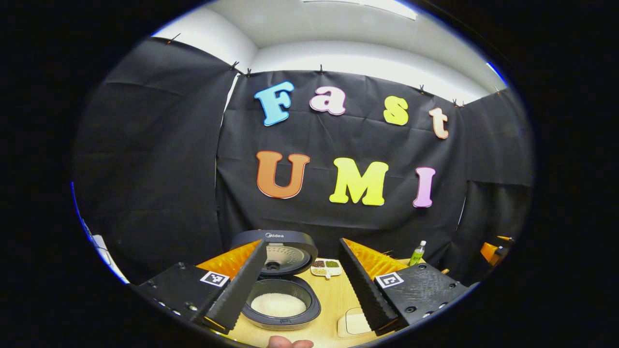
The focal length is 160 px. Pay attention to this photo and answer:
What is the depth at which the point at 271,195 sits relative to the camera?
33.97 inches

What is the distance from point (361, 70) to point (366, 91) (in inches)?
10.05

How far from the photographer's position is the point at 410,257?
69.1 cm

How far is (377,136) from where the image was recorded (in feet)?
2.671

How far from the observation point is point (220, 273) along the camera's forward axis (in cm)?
7.0

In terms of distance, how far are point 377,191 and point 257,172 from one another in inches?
27.84

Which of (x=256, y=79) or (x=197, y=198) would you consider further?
(x=256, y=79)

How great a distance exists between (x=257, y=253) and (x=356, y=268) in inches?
3.28

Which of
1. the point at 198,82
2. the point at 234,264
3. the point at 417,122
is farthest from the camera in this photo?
the point at 417,122

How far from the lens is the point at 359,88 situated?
81.5 cm

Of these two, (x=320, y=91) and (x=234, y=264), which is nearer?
(x=234, y=264)

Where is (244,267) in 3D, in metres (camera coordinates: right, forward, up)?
(-0.045, 0.085, -0.073)

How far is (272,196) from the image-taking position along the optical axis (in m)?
0.862

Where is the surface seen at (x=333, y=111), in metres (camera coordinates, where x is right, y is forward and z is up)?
(0.146, 0.827, 0.429)

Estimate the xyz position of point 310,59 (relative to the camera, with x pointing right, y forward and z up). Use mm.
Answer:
(14, 876, 1035)

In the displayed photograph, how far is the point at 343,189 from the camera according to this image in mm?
834

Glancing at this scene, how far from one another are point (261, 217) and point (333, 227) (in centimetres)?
42.6

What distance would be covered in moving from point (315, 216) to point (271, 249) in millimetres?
551

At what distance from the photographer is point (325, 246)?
0.826 metres

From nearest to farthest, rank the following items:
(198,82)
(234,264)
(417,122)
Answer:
(234,264)
(198,82)
(417,122)

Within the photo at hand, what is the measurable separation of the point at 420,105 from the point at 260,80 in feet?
3.736

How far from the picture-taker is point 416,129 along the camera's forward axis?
77.3 cm
